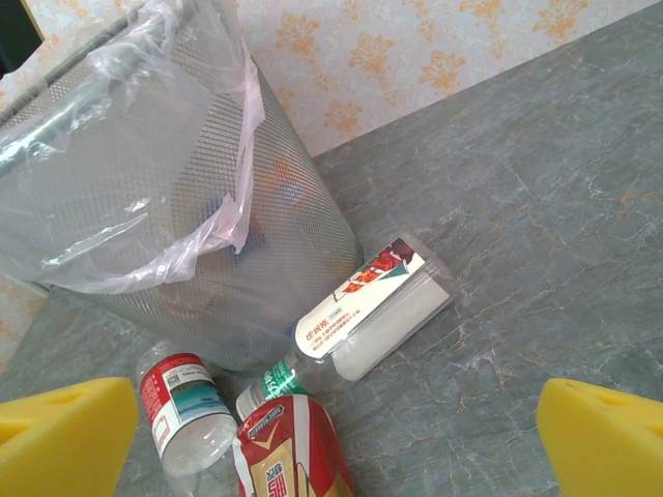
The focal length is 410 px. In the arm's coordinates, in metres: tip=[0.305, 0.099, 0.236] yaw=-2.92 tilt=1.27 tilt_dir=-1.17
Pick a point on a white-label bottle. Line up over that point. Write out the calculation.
White-label bottle: pixel (373, 311)
Spot straight below the gripper: below the image
Gap right in the image ≈ -0.054 m
Gap up in the image ≈ 0.136 m
Image right, in the arm's axes = (cos(yaw), sin(yaw)) = (cos(-2.92), sin(-2.92)) = (-0.976, -0.220)
Image up, in the arm's axes = (-sin(yaw), cos(yaw)) = (0.220, -0.976)
Move = gap right × image right + gap up × image up = -0.054 × (-0.976, -0.220) + 0.136 × (0.220, -0.976) = (0.083, -0.121) m
New position = tip + move = (0.305, 0.099) + (0.083, -0.121) = (0.388, -0.022) m
Distance to move = √(0.083² + (-0.121)²) = 0.147 m
Lined up already (within 0.02 m)? 0.147 ≥ 0.02, so no
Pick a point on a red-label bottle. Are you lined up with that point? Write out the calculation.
Red-label bottle: pixel (186, 414)
Spot straight below the gripper: below the image
Gap right in the image ≈ -0.230 m
Gap up in the image ≈ 0.091 m
Image right, in the arm's axes = (cos(yaw), sin(yaw)) = (cos(-2.92), sin(-2.92)) = (-0.976, -0.220)
Image up, in the arm's axes = (-sin(yaw), cos(yaw)) = (0.220, -0.976)
Move = gap right × image right + gap up × image up = -0.230 × (-0.976, -0.220) + 0.091 × (0.220, -0.976) = (0.245, -0.038) m
New position = tip + move = (0.305, 0.099) + (0.245, -0.038) = (0.550, 0.061) m
Distance to move = √(0.245² + (-0.038)²) = 0.248 m
Lined up (within 0.02 m)? 0.248 ≥ 0.02, so no
